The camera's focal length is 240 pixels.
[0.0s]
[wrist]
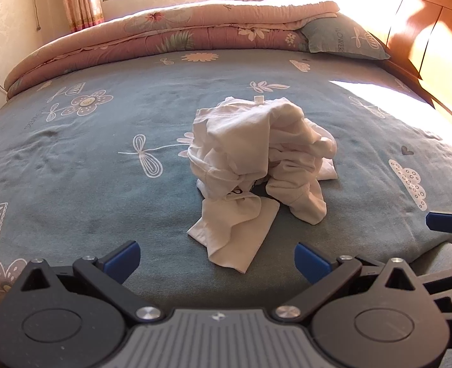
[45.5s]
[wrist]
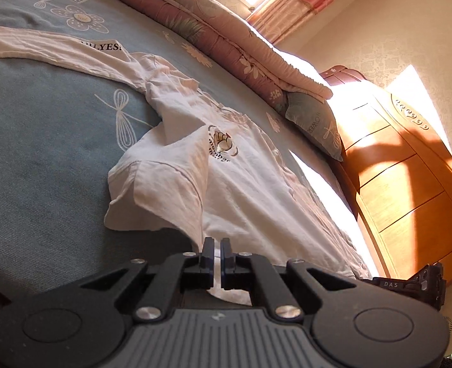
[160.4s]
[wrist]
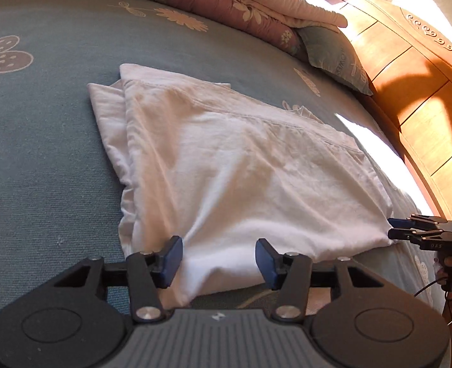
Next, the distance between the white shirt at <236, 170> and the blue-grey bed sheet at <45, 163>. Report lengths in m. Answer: About 0.157 m, straight-line.
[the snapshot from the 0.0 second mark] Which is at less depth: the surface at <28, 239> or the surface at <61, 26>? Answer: Going with the surface at <28, 239>.
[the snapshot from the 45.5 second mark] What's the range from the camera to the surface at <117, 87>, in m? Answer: Roughly 0.337 m from the viewpoint.
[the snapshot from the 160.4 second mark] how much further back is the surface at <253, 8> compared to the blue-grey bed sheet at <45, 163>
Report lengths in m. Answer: 0.515 m.
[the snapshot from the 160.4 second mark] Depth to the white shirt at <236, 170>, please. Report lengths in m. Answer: Looks like 0.202 m.
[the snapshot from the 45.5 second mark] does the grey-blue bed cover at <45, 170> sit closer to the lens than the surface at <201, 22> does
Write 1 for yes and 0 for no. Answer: 1
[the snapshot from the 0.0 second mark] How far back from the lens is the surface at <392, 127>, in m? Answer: 0.500 m from the camera.
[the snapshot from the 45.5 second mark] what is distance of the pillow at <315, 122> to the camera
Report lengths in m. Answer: The camera is 1.060 m from the pillow at <315, 122>.
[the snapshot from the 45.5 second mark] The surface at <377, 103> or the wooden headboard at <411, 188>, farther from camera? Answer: The surface at <377, 103> is farther.
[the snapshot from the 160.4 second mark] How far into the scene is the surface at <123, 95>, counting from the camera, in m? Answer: 0.204 m from the camera.
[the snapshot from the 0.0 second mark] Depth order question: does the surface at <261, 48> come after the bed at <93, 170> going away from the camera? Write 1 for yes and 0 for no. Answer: 1
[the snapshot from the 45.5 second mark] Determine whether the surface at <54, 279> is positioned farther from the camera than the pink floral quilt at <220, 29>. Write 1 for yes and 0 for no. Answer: 0
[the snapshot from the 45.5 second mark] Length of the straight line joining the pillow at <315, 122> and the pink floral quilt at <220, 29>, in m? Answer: Just about 0.610 m.
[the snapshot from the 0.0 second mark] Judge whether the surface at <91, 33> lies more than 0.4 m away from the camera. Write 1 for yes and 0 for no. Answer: 1
